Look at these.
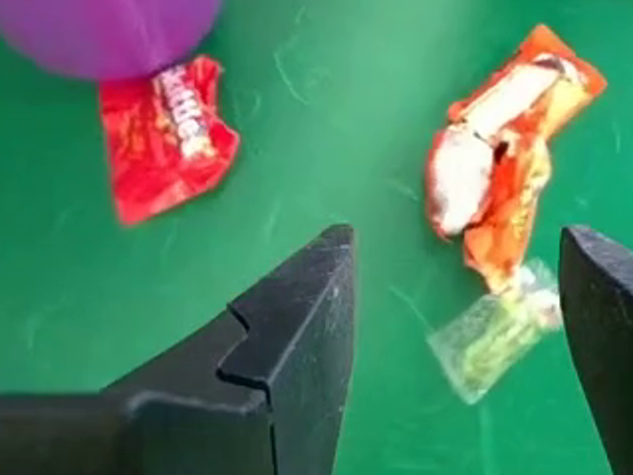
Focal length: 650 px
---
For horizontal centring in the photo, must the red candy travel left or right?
right
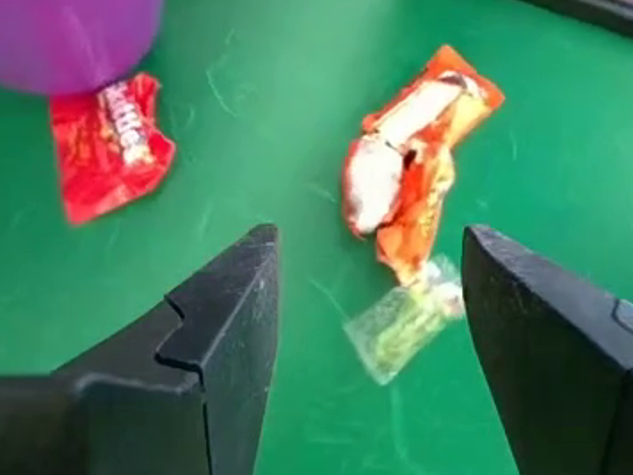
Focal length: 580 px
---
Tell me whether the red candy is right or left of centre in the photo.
left
